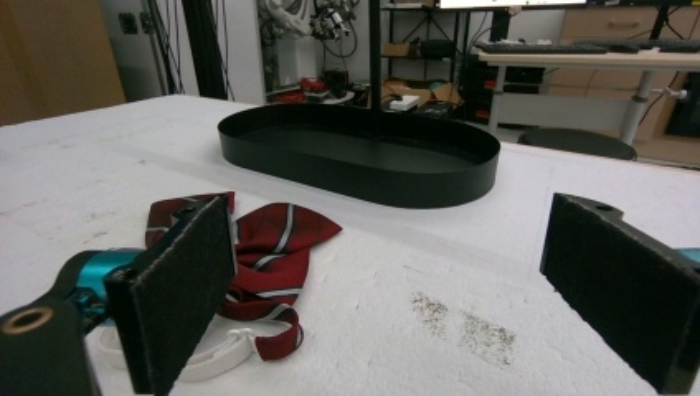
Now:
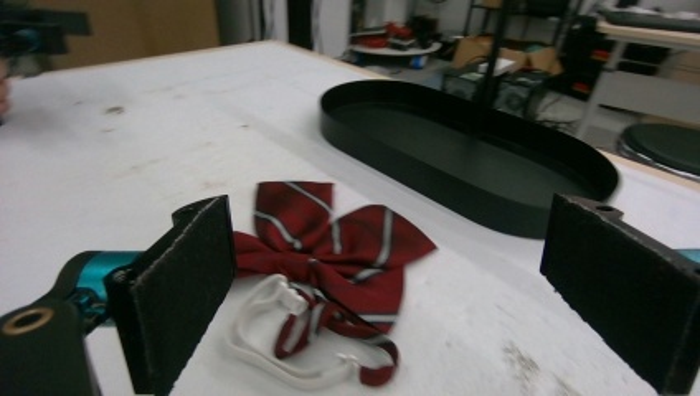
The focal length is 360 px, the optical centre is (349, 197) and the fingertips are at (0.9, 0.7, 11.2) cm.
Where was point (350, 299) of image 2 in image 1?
[247, 281]
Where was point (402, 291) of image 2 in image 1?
[307, 270]
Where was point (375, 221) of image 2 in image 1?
[276, 215]
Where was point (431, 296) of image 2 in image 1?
[338, 270]
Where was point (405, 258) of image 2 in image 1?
[308, 241]
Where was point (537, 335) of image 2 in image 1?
[444, 282]
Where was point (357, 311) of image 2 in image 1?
[255, 291]
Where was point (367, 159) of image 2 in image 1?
[272, 170]
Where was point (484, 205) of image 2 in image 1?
[389, 187]
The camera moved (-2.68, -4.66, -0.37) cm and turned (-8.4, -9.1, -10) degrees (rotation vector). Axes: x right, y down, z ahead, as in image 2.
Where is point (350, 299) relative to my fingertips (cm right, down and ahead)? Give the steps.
In image 1: (247, 281)
Lens distortion: small
Corrected for the turn = (247, 281) rotated by (8.4, 9.1, 10) degrees = (300, 212)
Parallax in y = 212 - 299 = -87 px
Pixels from centre = 212 - 197 = 15 px
Depth = (focal length × move down - pixels from centre × move ahead) / parallax = (360 × (-4.66) - 15 × (-0.37)) / (-87) = (-1677.6 - (-5.55)) / (-87) = -1672.05 / (-87) = 19.2 cm
Right of the camera = (x - centre x) × depth / focal length = (350 - 349) × 19.2 / 360 = 0.1 cm
Down from the camera = (y - centre y) × depth / focal length = (299 - 197) × 19.2 / 360 = 5.4 cm
Offset = (right, down, depth) - fingertips = (0.1, 5.4, 19.2) - (0.9, 0.7, 11.2) = (-0.8, 4.7, 8.0) cm
Is that point where the fingertips would close? no
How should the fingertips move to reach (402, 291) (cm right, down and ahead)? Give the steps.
In image 1: (307, 270)
Lens distortion: small
Corrected for the turn = (307, 270) rotated by (8.4, 9.1, 10) degrees = (357, 213)
Parallax in y = 213 - 291 = -78 px
Pixels from centre = 213 - 197 = 16 px
Depth = (focal length × move down - pixels from centre × move ahead) / parallax = (360 × (-4.66) - 16 × (-0.37)) / (-78) = (-1677.6 - (-5.92)) / (-78) = -1671.68 / (-78) = 21.4 cm
Right of the camera = (x - centre x) × depth / focal length = (402 - 349) × 21.4 / 360 = 3.2 cm
Down from the camera = (y - centre y) × depth / focal length = (291 - 197) × 21.4 / 360 = 5.6 cm
Offset = (right, down, depth) - fingertips = (3.2, 5.6, 21.4) - (0.9, 0.7, 11.2) = (2.3, 4.9, 10.2) cm
Is that point where the fingertips would close? no
